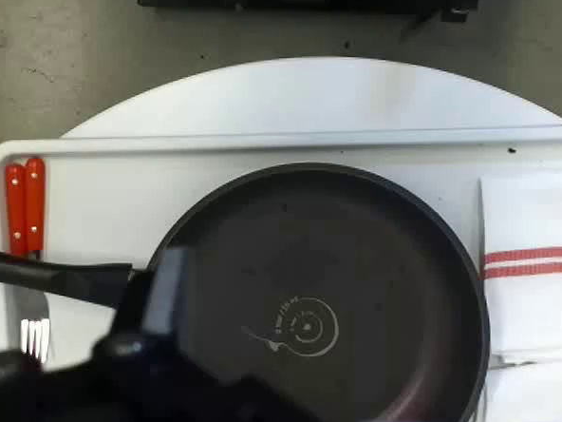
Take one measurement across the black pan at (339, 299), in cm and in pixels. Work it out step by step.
True size ≈ 30.8 cm
Edge pixels: (178, 223), (486, 359)
Size in pixels = √((486 - 178)² + (359 - 223)²) = 337 px
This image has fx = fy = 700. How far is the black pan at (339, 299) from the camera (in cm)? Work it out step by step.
Distance from the camera = focal length · true size / size in pixels = 700 · 30.8 / 337 = 64.0 cm
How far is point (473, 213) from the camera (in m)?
0.66
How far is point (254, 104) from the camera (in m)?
0.69
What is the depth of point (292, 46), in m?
1.51
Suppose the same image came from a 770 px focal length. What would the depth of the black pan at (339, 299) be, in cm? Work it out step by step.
Distance from the camera = focal length · true size / size in pixels = 770 · 30.8 / 337 = 70.4 cm
